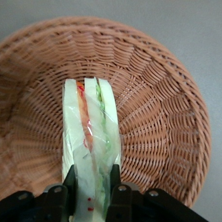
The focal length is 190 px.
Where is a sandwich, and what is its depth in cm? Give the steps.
Location: (89, 133)
Opposite edges: (63, 151), (120, 151)
Apparent size = 120 − 63 = 57 px
True size ≈ 4.6 cm
Distance from the camera = focal length × true size ÷ apparent size = 190 × 4.6 ÷ 57 = 15.3 cm
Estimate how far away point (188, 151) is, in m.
0.229
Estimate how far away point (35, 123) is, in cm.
24.9
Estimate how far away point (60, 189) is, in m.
0.115
